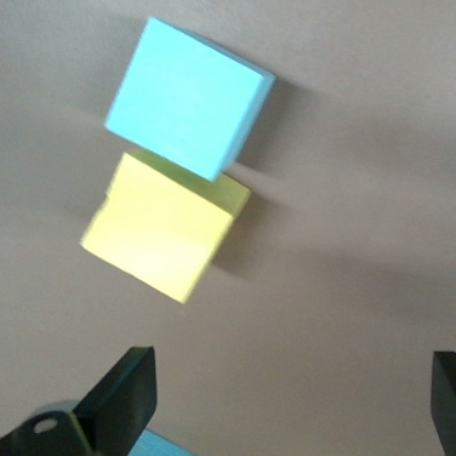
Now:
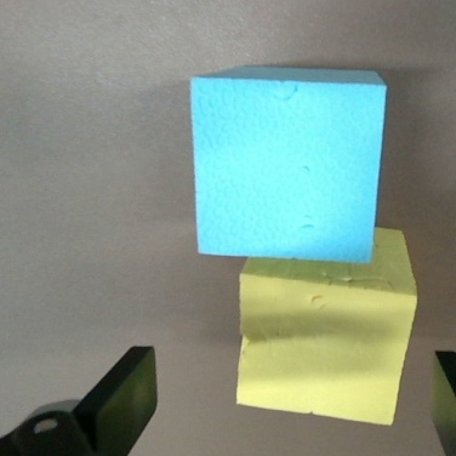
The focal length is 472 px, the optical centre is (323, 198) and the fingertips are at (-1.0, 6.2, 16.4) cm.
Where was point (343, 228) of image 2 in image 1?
[204, 151]
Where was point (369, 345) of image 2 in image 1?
[188, 237]
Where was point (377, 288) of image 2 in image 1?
[209, 200]
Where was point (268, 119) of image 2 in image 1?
[187, 63]
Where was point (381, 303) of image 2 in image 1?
[207, 211]
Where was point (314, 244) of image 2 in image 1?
[182, 154]
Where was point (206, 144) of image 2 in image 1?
[141, 60]
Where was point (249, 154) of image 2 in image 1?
[166, 79]
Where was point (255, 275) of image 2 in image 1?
[134, 158]
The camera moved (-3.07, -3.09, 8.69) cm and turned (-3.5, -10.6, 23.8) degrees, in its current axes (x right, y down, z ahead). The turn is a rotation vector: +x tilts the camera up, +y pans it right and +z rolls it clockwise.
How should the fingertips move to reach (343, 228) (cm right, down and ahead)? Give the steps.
Match in image 1: (204, 151)
Lens distortion: small
With the camera's turn undone = (204, 151) rotated by (3.5, 10.6, -23.8) degrees = (277, 158)
Shift in y = 158 - 228 = -70 px
Pixels from centre = 158 - 198 = -40 px
Depth = (focal length * move down - pixels from centre * move ahead) / shift = (472 * (-3.09) - (-40) * 8.69) / (-70) = (-1458.48 - (-347.6)) / (-70) = -1110.88 / (-70) = 15.9 cm
Right of the camera = (x - centre x) * depth / focal length = (343 - 323) * 15.9 / 472 = 0.7 cm
Down from the camera = (y - centre y) * depth / focal length = (228 - 198) * 15.9 / 472 = 1.0 cm
Offset = (right, down, depth) - fingertips = (0.7, 1.0, 15.9) - (-1.0, 6.2, 16.4) = (1.7, -5.2, -0.5) cm
If I closed now, would that point be between the fingertips? no
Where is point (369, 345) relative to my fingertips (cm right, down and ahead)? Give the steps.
Match in image 1: (188, 237)
Lens distortion: small
With the camera's turn undone = (188, 237) rotated by (3.5, 10.6, -23.8) degrees = (297, 240)
Shift in y = 240 - 345 = -105 px
Pixels from centre = 240 - 198 = 42 px
Depth = (focal length * move down - pixels from centre * move ahead) / shift = (472 * (-3.09) - 42 * 8.69) / (-105) = (-1458.48 - 364.98) / (-105) = -1823.46 / (-105) = 17.4 cm
Right of the camera = (x - centre x) * depth / focal length = (369 - 323) * 17.4 / 472 = 1.7 cm
Down from the camera = (y - centre y) * depth / focal length = (345 - 198) * 17.4 / 472 = 5.4 cm
Offset = (right, down, depth) - fingertips = (1.7, 5.4, 17.4) - (-1.0, 6.2, 16.4) = (2.7, -0.8, 1.0) cm
If I closed now, would that point be between the fingertips? maybe
